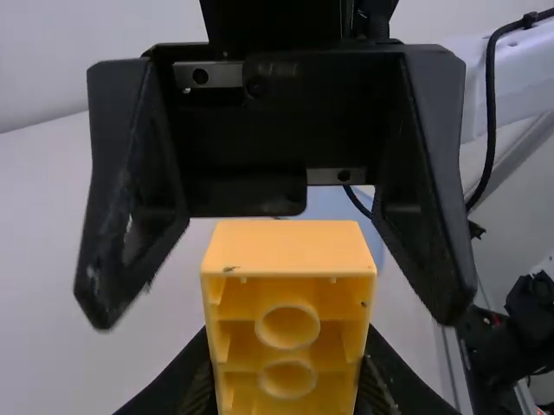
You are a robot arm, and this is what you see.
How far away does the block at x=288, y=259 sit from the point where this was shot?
Approximately 6.2 centimeters.
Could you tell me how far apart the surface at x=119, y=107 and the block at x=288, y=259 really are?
Approximately 6.7 centimeters.
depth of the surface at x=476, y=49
Approximately 20.4 centimeters.
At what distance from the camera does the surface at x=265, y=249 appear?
Approximately 6.5 centimeters.
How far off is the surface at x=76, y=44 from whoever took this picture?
Approximately 48.0 centimeters.
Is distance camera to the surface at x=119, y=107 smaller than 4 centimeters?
No.
